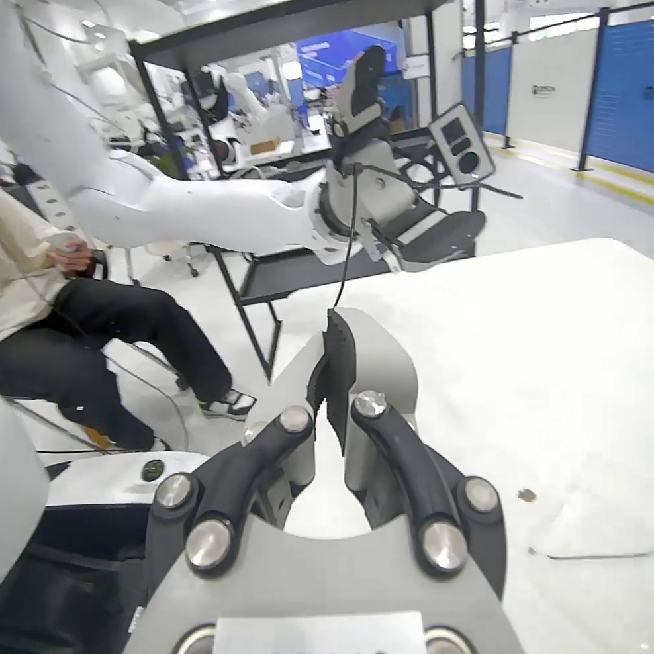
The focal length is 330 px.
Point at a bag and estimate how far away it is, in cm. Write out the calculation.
Location: (600, 532)
Endpoints: (598, 497), (599, 558)
Size in pixels = √((599 − 598)² + (558 − 497)²) = 61 px
Real size ≈ 4.3 cm
Depth = focal length × real size / size in pixels = 330 × 4.3 / 61 = 23.3 cm
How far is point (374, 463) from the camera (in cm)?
8.0
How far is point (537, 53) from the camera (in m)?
1.92
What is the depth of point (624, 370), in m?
0.33
